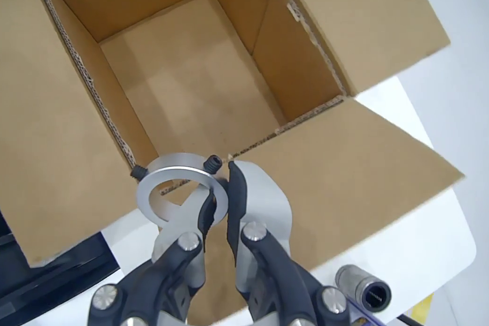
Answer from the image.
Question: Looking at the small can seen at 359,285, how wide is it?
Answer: roughly 46 mm

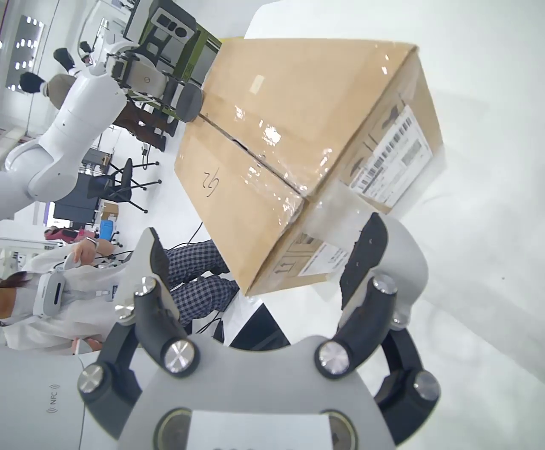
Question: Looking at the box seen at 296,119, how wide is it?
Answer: roughly 368 mm

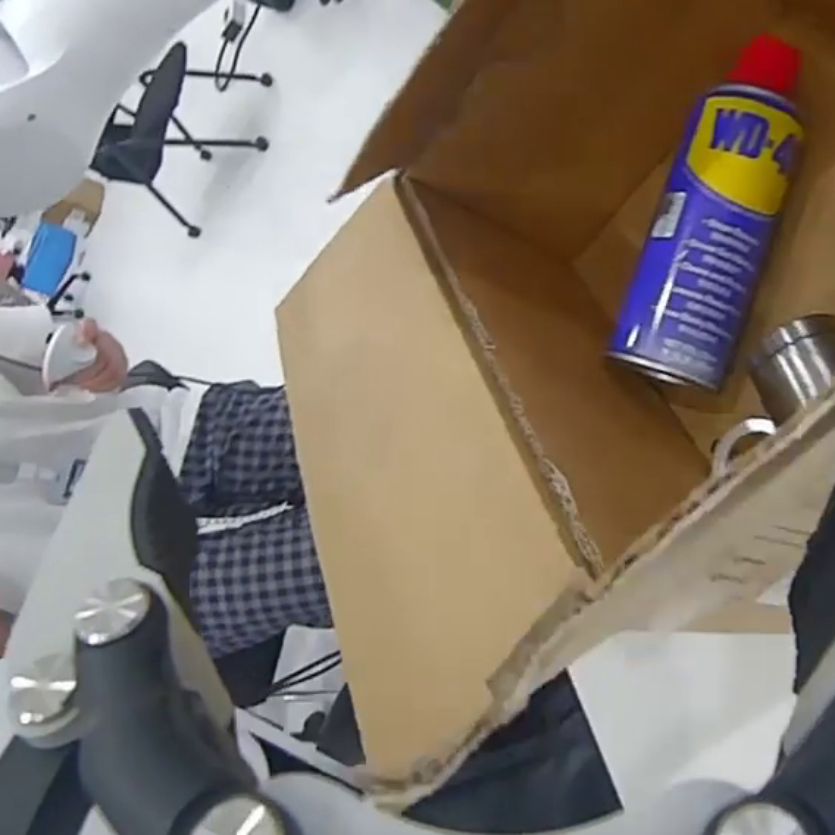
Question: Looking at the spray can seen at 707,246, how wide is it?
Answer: roughly 62 mm

